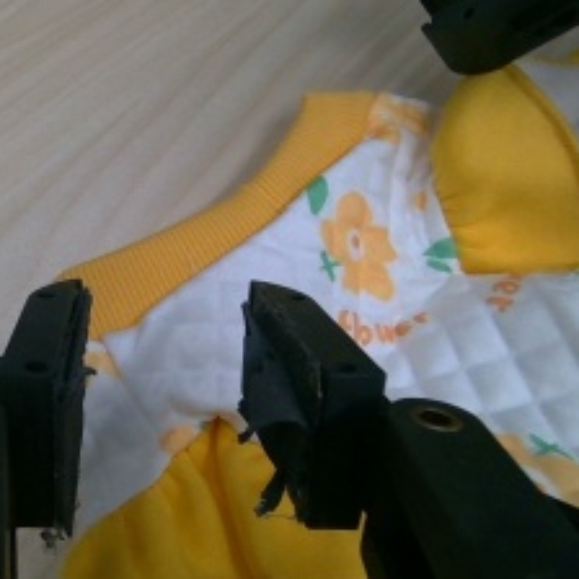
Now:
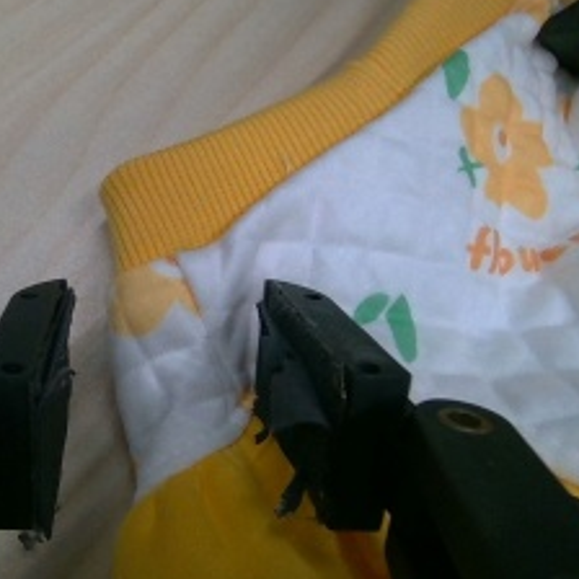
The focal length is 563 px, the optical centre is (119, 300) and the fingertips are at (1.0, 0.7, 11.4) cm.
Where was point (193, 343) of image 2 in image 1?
[117, 403]
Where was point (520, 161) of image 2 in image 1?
[371, 258]
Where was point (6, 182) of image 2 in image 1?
out of view
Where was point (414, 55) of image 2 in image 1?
[288, 180]
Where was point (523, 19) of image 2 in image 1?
[376, 144]
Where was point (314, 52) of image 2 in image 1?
[220, 178]
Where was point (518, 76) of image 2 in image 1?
[371, 189]
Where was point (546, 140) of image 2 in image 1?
[391, 241]
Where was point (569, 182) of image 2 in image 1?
[410, 271]
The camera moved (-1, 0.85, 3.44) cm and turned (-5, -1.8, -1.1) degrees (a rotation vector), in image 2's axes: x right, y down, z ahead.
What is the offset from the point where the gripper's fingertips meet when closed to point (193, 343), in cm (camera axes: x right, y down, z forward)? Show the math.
Match in image 1: (117, 403)
Lens distortion: small
Without the rotation = (117, 403) rotated by (5, 1.8, 1.1) degrees = (133, 353)
Parallax in x = 133 - 193 = -60 px
Pixels from centre = 133 - 119 = 14 px
Depth = (focal length * move right - pixels from centre * move ahead) / parallax = (563 * (-1) - 14 * 3.44) / (-60) = (-563 - 48.16) / (-60) = -611.16 / (-60) = 10.2 cm
Right of the camera = (x - centre x) * depth / focal length = (193 - 119) * 10.2 / 563 = 1.3 cm
Down from the camera = (y - centre y) * depth / focal length = (343 - 300) * 10.2 / 563 = 0.8 cm
Offset = (right, down, depth) - fingertips = (1.3, 0.8, 10.2) - (1.0, 0.7, 11.4) = (0.3, 0.1, -1.2) cm
Between the fingers? yes
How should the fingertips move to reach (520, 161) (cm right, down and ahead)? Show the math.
Match in image 1: (371, 258)
Lens distortion: small
Without the rotation = (371, 258) rotated by (5, 1.8, 1.1) degrees = (397, 212)
Parallax in x = 397 - 520 = -123 px
Pixels from centre = 397 - 119 = 278 px
Depth = (focal length * move right - pixels from centre * move ahead) / parallax = (563 * (-1) - 278 * 3.44) / (-123) = (-563 - 956.32) / (-123) = -1519.32 / (-123) = 12.4 cm
Right of the camera = (x - centre x) * depth / focal length = (520 - 119) * 12.4 / 563 = 8.8 cm
Down from the camera = (y - centre y) * depth / focal length = (161 - 300) * 12.4 / 563 = -3.1 cm
Offset = (right, down, depth) - fingertips = (8.8, -3.1, 12.4) - (1.0, 0.7, 11.4) = (7.8, -3.8, 1.0) cm
Between the fingers? no
